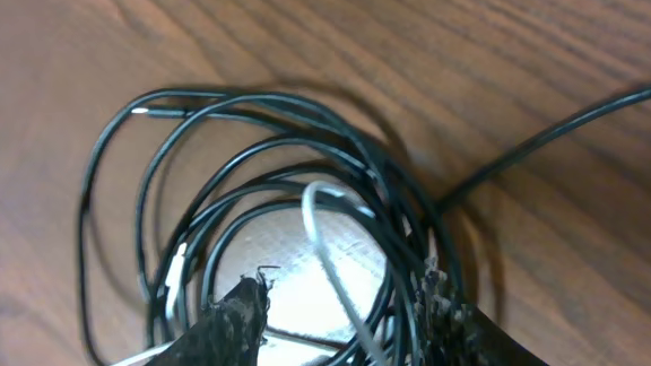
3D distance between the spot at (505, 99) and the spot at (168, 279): 18.2 centimeters
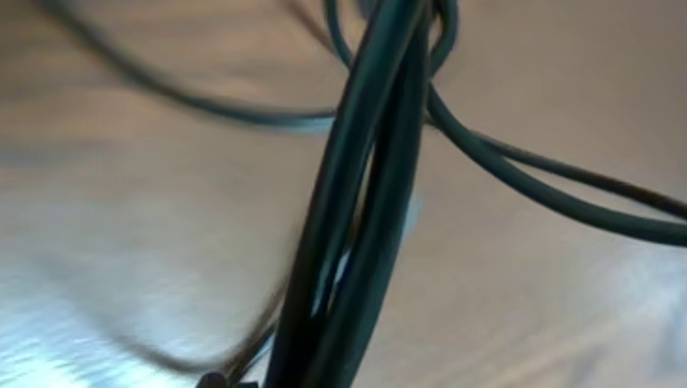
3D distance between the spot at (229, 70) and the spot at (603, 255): 21.6 centimeters
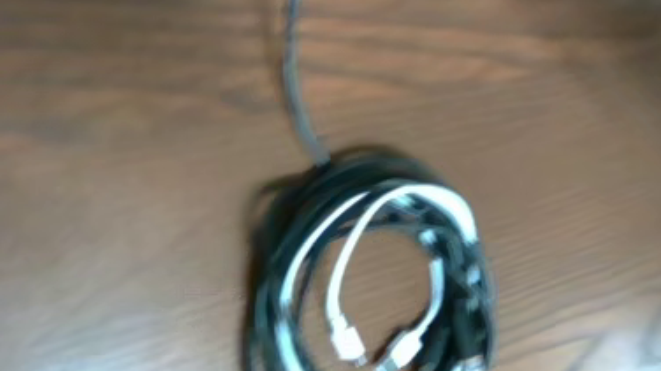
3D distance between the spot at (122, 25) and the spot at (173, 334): 13.3 centimeters
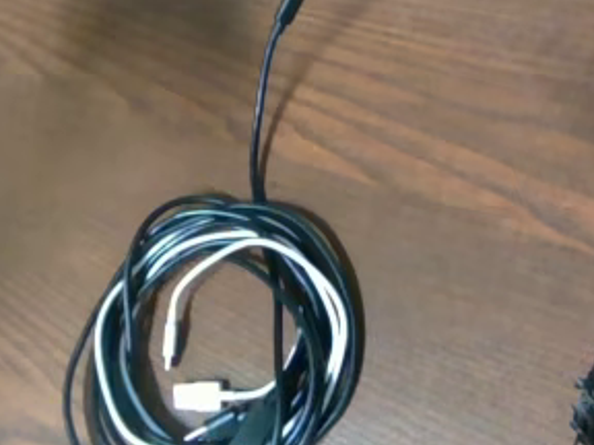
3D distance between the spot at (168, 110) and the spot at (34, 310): 15.1 centimeters
